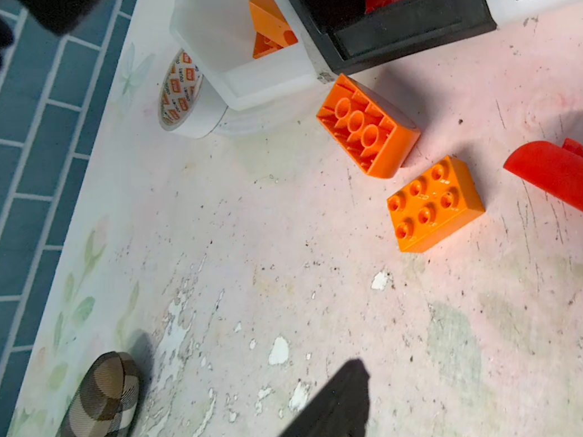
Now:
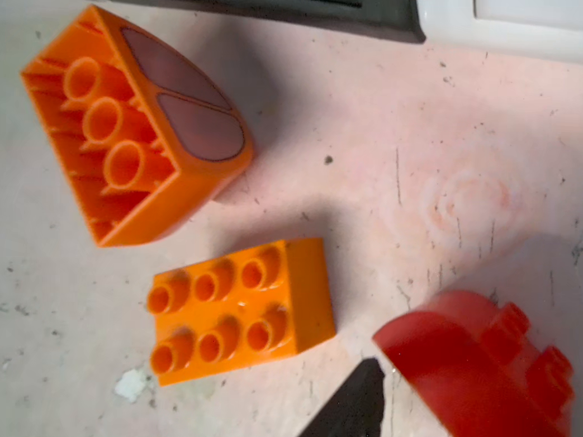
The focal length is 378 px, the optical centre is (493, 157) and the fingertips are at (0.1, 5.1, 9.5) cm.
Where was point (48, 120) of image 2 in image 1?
[332, 131]
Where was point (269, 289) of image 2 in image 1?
[446, 180]
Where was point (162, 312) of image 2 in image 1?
[396, 210]
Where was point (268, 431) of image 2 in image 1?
[459, 278]
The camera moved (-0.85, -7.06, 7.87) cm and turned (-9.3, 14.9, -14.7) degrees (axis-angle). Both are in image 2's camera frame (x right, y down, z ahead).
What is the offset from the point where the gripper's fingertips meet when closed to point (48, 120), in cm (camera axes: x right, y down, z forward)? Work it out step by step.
Same point in image 1: (332, 131)
Lens distortion: small
With the camera's turn undone = (332, 131) rotated by (9.3, -14.9, 14.7) degrees = (214, -5)
Shift in x = 214 − 48 = 166 px
Pixels from centre = 214 − 493 = -279 px
Depth = (focal length × move right − pixels from centre × move ahead) / shift = (378 × (-0.85) − (-279) × 7.87) / 166 = (-321.3 − (-2195.73)) / 166 = 1874.43 / 166 = 11.3 cm
Right of the camera = (x − centre x) × depth / focal length = (48 − 493) × 11.3 / 378 = -13.3 cm
Down from the camera = (y − centre y) × depth / focal length = (120 − 157) × 11.3 / 378 = -1.1 cm
From the fingertips = (right, down, depth) − fingertips = (-13.3, -1.1, 11.3) − (0.1, 5.1, 9.5) = (-13.4, -6.2, 1.8) cm
Between the fingers? no
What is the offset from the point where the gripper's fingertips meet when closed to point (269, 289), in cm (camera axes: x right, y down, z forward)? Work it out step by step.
Same point in image 1: (446, 180)
Lens distortion: small
With the camera's turn undone = (446, 180) rotated by (9.3, -14.9, 14.7) degrees = (344, 91)
Shift in y = 91 − 289 = -198 px
Pixels from centre = 91 − 157 = -66 px
Depth = (focal length × move down − pixels from centre × move ahead) / shift = (378 × (-7.06) − (-66) × 7.87) / (-198) = (-2668.68 − (-519.42)) / (-198) = -2149.26 / (-198) = 10.9 cm
Right of the camera ≈ -6.5 cm
Down from the camera ≈ 3.6 cm
From the fingertips = (right, down, depth) − fingertips = (-6.5, 3.6, 10.9) − (0.1, 5.1, 9.5) = (-6.6, -1.5, 1.4) cm
Between the fingers? no
